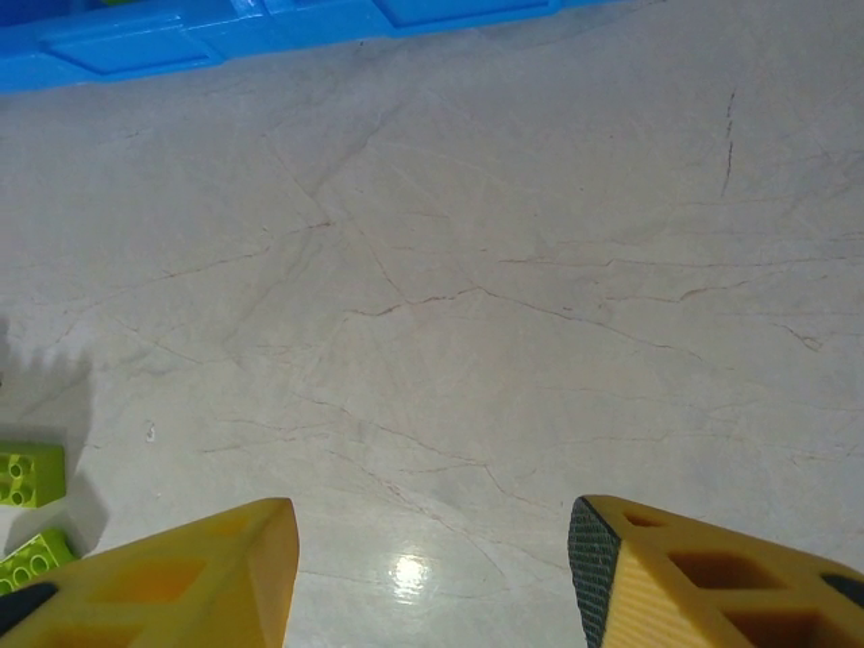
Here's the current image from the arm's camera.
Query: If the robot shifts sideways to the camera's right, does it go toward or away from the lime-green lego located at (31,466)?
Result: Away from.
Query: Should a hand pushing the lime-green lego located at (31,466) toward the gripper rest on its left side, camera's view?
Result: Yes.
